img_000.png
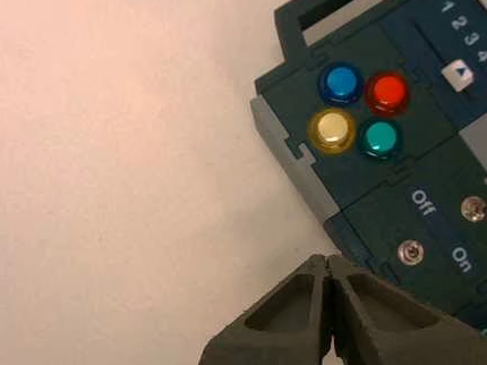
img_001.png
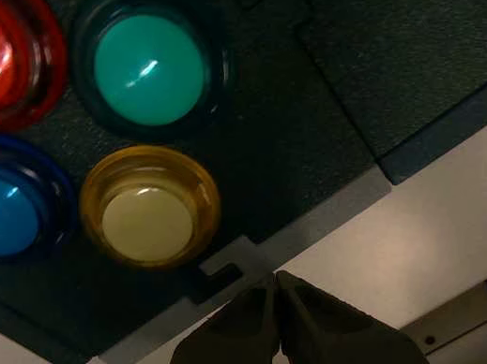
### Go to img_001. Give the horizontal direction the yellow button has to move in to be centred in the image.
right

